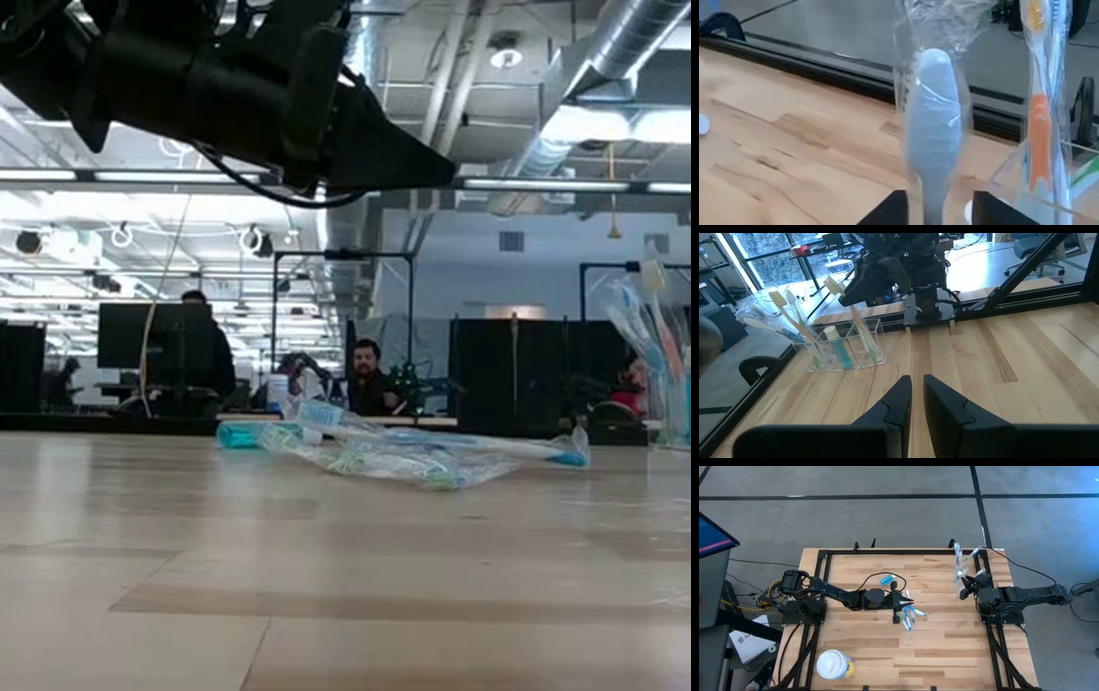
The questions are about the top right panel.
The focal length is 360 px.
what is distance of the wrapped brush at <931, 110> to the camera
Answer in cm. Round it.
10
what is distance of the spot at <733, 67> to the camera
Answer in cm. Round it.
54
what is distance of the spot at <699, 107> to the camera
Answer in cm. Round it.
45
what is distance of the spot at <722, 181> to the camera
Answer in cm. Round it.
33
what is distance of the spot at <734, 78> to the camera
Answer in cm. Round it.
51
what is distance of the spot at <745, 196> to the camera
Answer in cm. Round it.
31
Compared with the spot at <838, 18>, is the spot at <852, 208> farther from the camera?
No
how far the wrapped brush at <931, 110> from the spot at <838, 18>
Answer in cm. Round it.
335
